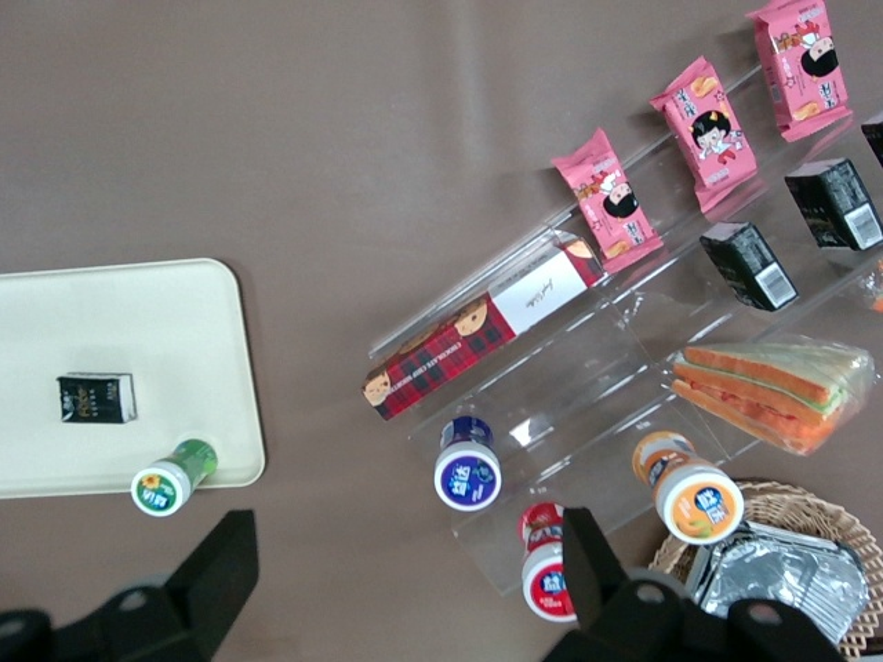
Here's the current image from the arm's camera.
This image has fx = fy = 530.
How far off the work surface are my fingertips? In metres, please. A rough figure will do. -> 0.43
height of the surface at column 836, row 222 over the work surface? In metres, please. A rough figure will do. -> 0.14
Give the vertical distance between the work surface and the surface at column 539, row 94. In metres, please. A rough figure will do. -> 0.00
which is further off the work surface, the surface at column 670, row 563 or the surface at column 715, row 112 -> surface at column 715, row 112
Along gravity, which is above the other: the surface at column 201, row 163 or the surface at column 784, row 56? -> surface at column 784, row 56
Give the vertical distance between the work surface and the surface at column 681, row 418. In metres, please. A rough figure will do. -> 0.05
